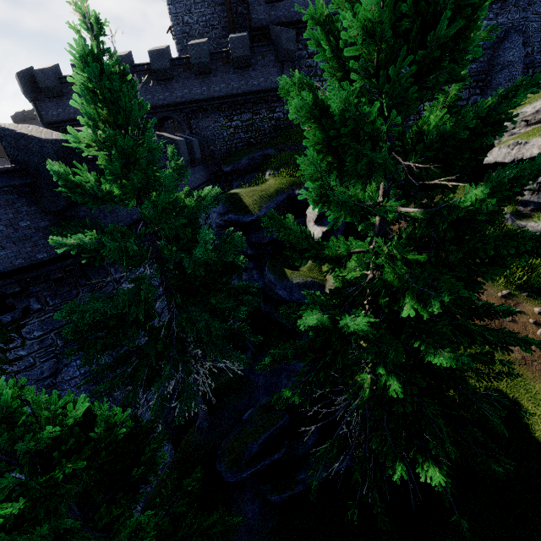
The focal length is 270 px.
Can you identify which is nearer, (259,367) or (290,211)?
(259,367)

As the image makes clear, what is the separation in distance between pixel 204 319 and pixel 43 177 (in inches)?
228

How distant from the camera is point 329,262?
538 cm

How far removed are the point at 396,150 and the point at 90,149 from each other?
6.64 meters

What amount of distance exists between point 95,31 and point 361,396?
10092 mm

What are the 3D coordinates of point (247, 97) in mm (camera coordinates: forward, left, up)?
(21234, 1825, 13570)

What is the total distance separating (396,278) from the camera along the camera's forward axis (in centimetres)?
412

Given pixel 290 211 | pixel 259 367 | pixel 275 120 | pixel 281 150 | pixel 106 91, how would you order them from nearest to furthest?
pixel 259 367 < pixel 106 91 < pixel 290 211 < pixel 281 150 < pixel 275 120

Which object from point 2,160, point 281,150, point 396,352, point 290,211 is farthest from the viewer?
point 2,160

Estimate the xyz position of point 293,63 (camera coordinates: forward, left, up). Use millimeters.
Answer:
(22797, -1959, 17418)

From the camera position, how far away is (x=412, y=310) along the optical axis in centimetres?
340

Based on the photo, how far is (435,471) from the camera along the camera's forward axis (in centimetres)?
372

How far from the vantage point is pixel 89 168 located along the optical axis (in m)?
8.33

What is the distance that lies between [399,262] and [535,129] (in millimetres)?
12054

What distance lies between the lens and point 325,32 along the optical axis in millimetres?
3682

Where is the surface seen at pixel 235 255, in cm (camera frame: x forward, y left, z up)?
(816, 106, 45)

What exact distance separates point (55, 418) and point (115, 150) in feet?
16.5

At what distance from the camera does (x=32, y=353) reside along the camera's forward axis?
8750mm

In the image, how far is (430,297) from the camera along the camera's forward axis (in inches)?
124

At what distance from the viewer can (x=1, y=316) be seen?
802 cm

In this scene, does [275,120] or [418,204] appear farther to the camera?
[275,120]

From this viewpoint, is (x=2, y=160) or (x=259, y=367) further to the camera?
(x=2, y=160)

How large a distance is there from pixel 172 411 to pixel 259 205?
11600 mm
